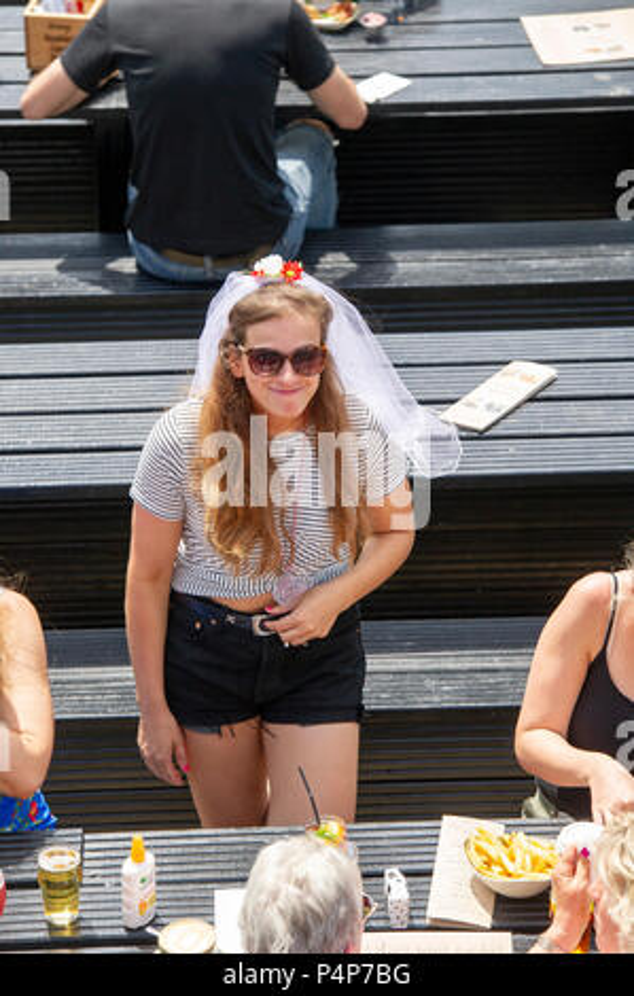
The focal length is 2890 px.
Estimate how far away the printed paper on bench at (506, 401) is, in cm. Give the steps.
Edges: (456, 427), (544, 364)
True span ~ 28.8 cm
Apparent span = sqrt((544 - 456)**2 + (427 - 364)**2) = 108 px
Distance = focal length * true span / apparent span = 2890 * 28.8 / 108 = 770.7 cm
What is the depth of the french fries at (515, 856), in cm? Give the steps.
Edges: (464, 848), (555, 863)
True span ~ 16.6 cm
Apparent span = sqrt((555 - 464)**2 + (863 - 848)**2) = 92 px
Distance = focal length * true span / apparent span = 2890 * 16.6 / 92 = 521.5 cm
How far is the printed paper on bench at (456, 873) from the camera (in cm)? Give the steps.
Edges: (470, 818), (458, 928)
True span ~ 20.1 cm
Apparent span = sqrt((470 - 458)**2 + (928 - 818)**2) = 111 px
Distance = focal length * true span / apparent span = 2890 * 20.1 / 111 = 523.3 cm
